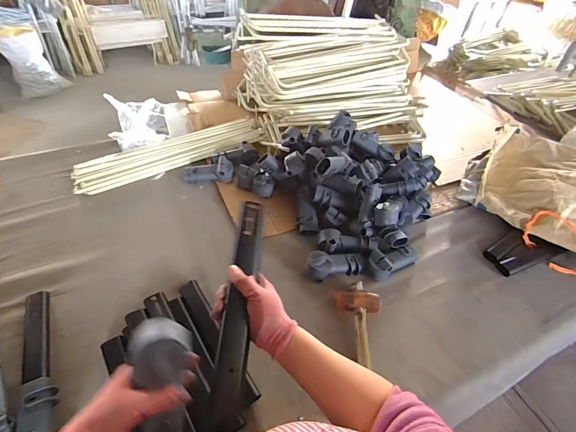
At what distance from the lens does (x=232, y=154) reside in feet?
3.806

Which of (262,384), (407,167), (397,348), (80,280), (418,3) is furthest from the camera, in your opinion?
(418,3)

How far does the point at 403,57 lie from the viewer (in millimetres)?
1485

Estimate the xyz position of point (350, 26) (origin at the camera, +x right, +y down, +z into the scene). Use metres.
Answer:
(0.299, -0.906, 1.598)

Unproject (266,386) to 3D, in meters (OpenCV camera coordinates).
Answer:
(-0.045, 0.351, 0.687)

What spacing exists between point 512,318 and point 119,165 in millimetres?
1288

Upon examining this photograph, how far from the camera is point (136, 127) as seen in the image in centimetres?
117.3

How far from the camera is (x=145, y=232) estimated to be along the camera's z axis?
39.35 inches

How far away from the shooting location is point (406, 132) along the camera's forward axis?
4.778ft

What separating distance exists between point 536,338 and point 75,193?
1.405 m

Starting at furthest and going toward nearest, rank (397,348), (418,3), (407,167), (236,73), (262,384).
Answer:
1. (418,3)
2. (236,73)
3. (407,167)
4. (397,348)
5. (262,384)

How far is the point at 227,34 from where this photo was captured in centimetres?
164.2

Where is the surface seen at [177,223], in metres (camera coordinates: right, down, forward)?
(-0.338, 0.023, 1.016)

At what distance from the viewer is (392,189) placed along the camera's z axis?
1.050 m

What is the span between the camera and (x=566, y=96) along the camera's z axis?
83.38 inches

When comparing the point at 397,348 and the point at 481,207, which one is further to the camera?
the point at 481,207

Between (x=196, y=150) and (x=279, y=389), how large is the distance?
845mm

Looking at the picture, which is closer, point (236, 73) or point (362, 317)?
point (362, 317)

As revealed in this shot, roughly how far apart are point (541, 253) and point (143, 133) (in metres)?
1.358

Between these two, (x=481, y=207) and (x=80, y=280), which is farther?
(x=481, y=207)

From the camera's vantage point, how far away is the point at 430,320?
2.767ft

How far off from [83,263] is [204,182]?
0.424m

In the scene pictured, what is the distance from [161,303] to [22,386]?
0.294m
